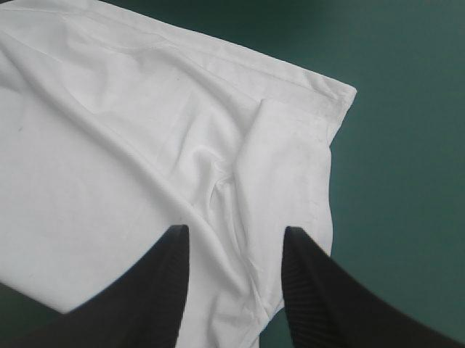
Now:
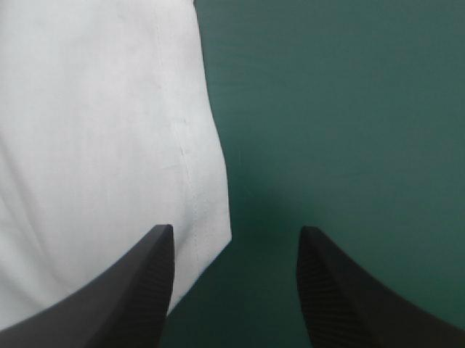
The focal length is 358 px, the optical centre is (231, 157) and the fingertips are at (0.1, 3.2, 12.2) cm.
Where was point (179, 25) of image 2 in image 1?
[321, 157]
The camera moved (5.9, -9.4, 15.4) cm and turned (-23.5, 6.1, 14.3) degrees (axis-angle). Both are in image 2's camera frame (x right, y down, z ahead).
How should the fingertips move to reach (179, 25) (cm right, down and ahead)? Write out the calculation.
In image 1: (321, 157)
Lens distortion: small
Corrected for the turn = (321, 157) rotated by (23.5, -6.1, -14.3) degrees = (266, -16)
Parallax in x = 266 - 179 = 87 px
Pixels from centre = 266 - 231 = 35 px
Depth = (focal length * move right - pixels from centre * move ahead) / parallax = (358 * 5.9 - 35 * 15.4) / 87 = (2112.2 - 539) / 87 = 1573.2 / 87 = 18.1 cm
Right of the camera = (x - centre x) * depth / focal length = (179 - 231) * 18.1 / 358 = -2.6 cm
Down from the camera = (y - centre y) * depth / focal length = (25 - 157) * 18.1 / 358 = -6.7 cm
From the fingertips = (right, down, depth) - fingertips = (-2.6, -6.7, 18.1) - (0.1, 3.2, 12.2) = (-2.7, -9.9, 5.9) cm
Is that point where the fingertips would close? no
